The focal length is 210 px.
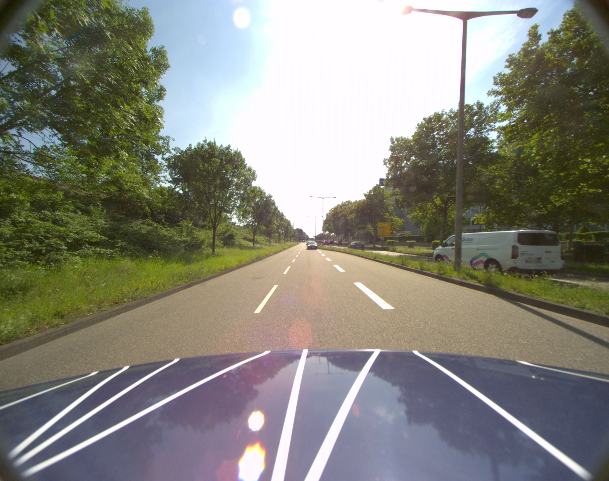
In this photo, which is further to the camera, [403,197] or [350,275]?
[403,197]

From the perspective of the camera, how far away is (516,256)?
25.7 ft

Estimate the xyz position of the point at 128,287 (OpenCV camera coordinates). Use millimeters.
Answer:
(-5460, 1368, 6589)

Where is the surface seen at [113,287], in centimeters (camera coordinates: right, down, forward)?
(-646, 148, 719)

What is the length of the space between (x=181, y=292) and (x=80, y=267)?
5579 millimetres

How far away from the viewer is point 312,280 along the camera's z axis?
9287 millimetres

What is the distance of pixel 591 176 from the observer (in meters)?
11.0

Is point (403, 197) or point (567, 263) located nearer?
point (567, 263)

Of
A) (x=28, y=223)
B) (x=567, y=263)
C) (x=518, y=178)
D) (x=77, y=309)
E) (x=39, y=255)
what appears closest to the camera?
(x=77, y=309)

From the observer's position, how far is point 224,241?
25.7m

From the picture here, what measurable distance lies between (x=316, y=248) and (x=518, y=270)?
107 ft

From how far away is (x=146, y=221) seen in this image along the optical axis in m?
18.5

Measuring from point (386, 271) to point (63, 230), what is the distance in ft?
51.8

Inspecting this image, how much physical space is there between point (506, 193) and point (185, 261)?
30.5 meters

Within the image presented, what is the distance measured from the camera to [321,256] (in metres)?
22.6

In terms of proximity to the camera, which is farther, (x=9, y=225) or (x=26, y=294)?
(x=9, y=225)

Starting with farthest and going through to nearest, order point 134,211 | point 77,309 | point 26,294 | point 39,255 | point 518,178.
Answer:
point 518,178
point 134,211
point 39,255
point 26,294
point 77,309

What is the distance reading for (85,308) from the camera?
4884mm

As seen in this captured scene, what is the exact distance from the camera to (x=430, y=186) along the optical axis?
2068 cm

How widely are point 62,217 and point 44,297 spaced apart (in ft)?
27.7

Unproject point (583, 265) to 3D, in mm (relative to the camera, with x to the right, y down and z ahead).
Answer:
(9096, 750, 6999)

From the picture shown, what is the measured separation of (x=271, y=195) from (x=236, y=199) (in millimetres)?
15910

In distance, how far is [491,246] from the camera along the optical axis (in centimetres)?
893
